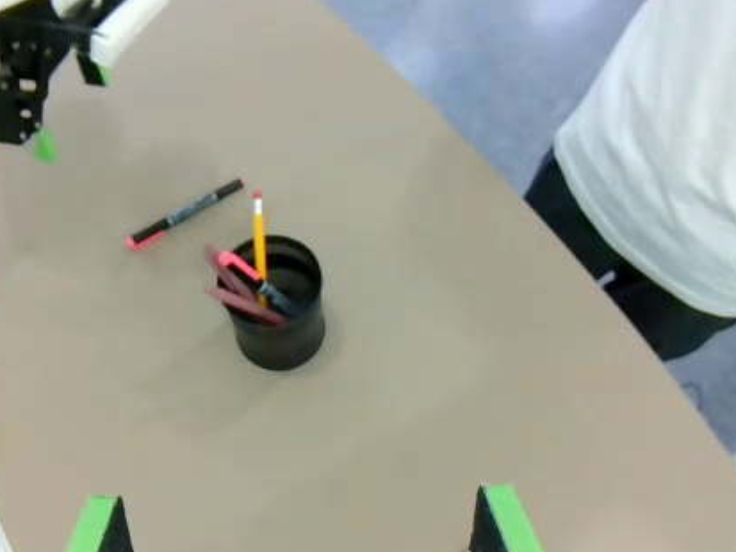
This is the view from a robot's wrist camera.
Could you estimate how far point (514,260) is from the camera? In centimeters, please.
It's 63.0 cm away.
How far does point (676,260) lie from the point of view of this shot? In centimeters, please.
Looks like 69.5 cm.
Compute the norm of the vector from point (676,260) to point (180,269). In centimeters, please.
About 54.6 cm.
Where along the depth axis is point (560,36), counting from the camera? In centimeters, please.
I'd say 218.2 cm.
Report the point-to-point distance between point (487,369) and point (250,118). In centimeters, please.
Roughly 37.6 cm in a straight line.
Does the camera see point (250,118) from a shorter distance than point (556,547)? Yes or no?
no
